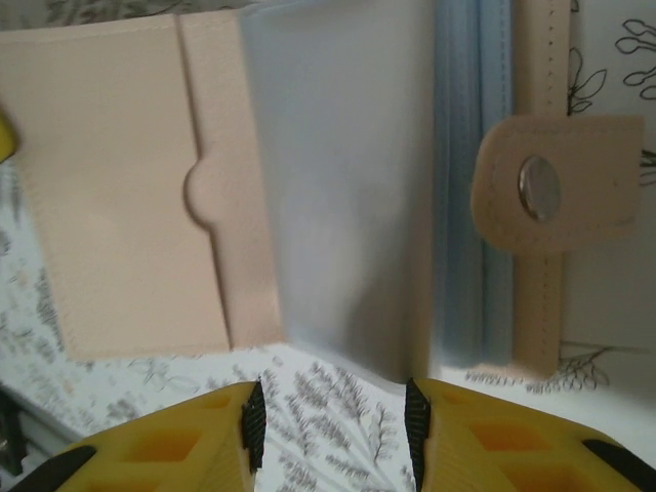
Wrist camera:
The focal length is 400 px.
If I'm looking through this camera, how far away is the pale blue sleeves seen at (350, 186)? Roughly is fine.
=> Somewhere near 104 mm.
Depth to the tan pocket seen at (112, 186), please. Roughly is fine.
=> The camera is 122 mm from the tan pocket seen at (112, 186).
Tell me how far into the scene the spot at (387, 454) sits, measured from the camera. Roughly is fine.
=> Close to 137 mm.
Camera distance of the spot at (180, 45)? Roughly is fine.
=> Estimated at 116 mm.
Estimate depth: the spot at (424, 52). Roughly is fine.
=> Estimated at 92 mm.
